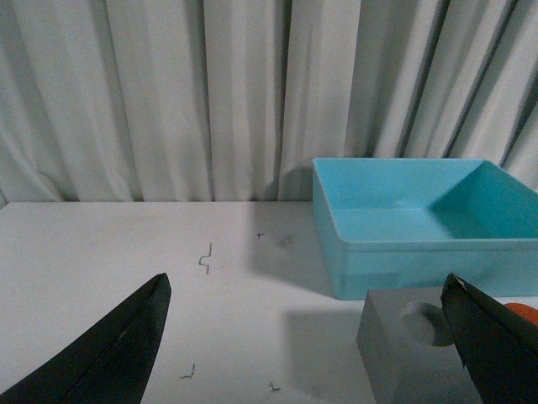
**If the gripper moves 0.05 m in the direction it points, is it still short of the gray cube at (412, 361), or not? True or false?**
True.

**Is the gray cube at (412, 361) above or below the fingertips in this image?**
Below.

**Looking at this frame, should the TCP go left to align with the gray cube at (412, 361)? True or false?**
False.

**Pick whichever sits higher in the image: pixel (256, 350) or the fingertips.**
The fingertips.

